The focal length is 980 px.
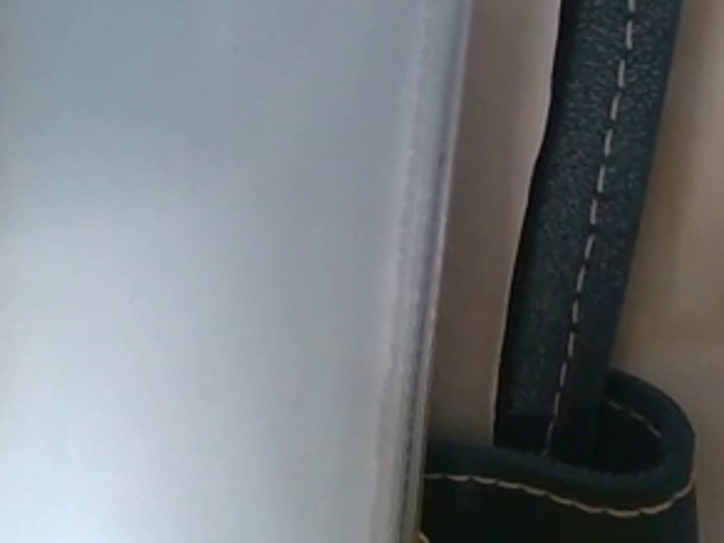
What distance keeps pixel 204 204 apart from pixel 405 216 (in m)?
0.020

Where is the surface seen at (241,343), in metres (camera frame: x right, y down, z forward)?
(-0.011, 0.007, 0.092)

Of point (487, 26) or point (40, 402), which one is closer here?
point (487, 26)

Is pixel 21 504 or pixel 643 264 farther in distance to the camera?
pixel 21 504

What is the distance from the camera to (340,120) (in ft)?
0.273

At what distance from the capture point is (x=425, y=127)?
0.264 ft

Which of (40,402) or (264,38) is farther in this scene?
(40,402)

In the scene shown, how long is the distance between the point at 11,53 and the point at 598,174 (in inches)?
2.27

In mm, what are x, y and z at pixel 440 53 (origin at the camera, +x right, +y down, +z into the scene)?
(6, -18, 79)

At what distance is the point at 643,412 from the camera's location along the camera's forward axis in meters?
0.085

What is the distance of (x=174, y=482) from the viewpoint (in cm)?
10.0

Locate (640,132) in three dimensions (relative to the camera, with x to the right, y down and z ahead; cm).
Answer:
(2.4, -1.2, 8.1)

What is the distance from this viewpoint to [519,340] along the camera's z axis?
0.289 feet

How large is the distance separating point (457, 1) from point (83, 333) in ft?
0.166

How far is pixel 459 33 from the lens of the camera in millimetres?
79

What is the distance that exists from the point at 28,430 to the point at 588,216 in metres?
0.063

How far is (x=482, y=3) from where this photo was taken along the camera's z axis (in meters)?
0.083

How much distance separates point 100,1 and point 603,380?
0.189 feet

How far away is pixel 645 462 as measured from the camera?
3.31 inches

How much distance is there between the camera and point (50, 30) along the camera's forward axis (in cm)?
9.5

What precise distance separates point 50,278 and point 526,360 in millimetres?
48
